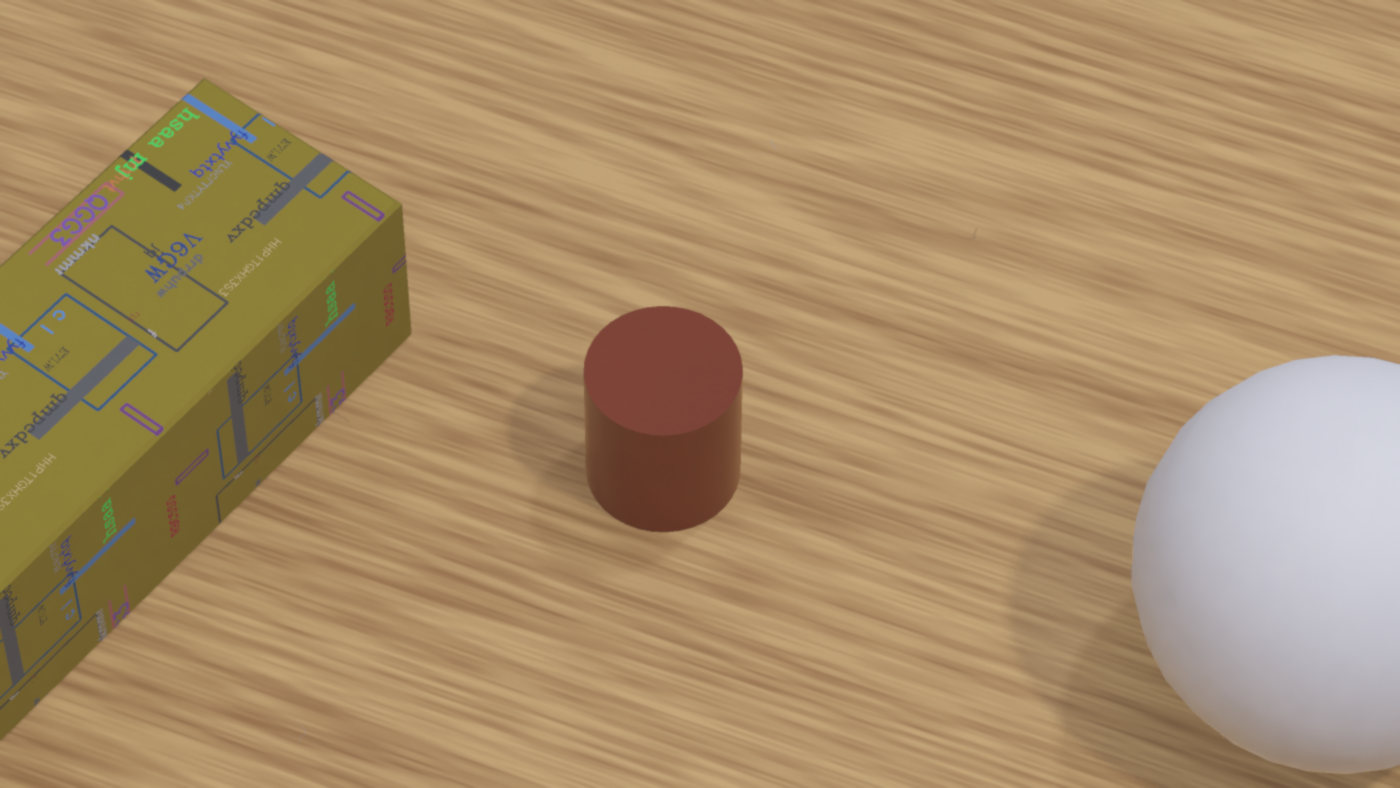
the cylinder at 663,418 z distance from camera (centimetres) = 78.2
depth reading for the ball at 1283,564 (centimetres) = 73.0
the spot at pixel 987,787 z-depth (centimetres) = 77.5
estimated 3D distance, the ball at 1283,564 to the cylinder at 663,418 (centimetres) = 11.1
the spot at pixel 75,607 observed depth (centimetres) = 77.5
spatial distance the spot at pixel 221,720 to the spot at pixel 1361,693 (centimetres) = 18.7
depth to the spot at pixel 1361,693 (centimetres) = 73.3
